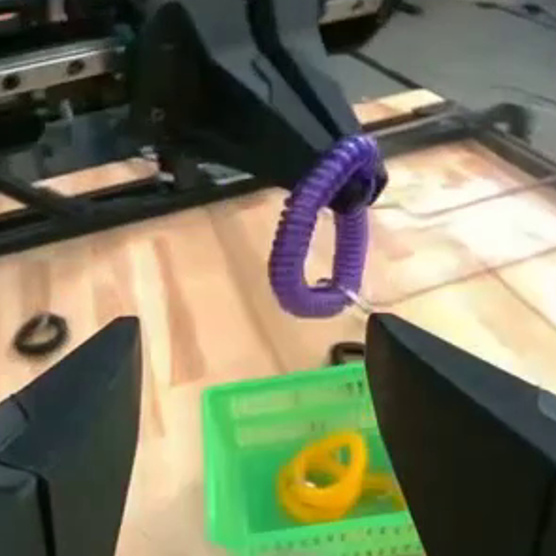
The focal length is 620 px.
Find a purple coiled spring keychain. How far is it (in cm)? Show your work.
Location: (351, 163)
Edges: (307, 315), (339, 139)
Span in pixels = √((339 - 307)² + (315 - 139)²) = 179 px
True span ≈ 5.0 cm
Distance from the camera = focal length · true span / span in pixels = 620 · 5.0 / 179 = 17.3 cm
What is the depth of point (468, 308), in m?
0.51
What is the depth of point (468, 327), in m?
0.49
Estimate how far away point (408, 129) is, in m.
0.78
